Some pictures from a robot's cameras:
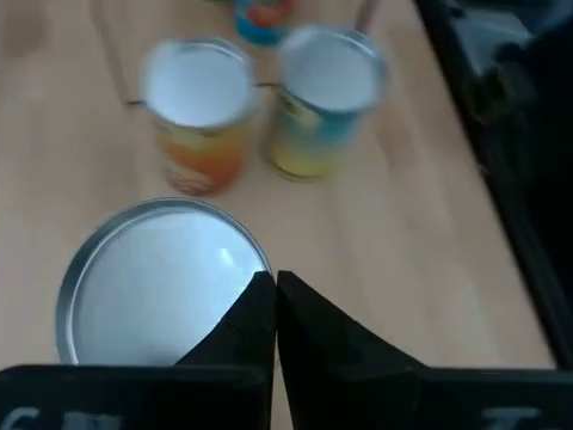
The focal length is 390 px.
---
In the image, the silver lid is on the left.
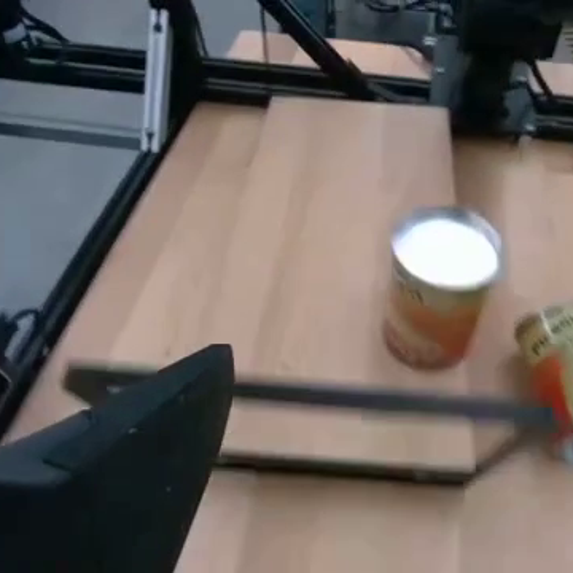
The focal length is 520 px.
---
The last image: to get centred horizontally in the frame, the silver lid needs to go left.
